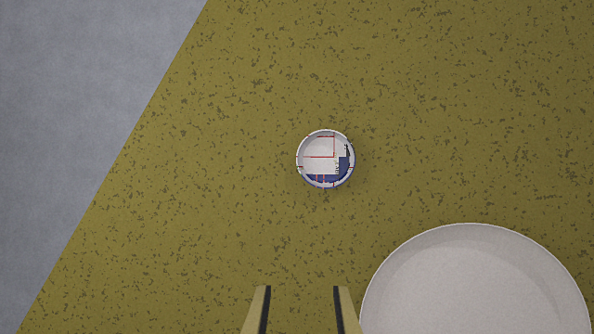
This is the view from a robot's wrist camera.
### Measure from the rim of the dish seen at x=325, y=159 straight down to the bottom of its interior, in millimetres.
9

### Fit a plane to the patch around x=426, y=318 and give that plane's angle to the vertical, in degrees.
90

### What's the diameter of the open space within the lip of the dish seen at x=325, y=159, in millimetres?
60

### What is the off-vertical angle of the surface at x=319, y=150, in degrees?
90

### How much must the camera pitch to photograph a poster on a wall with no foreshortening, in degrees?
83

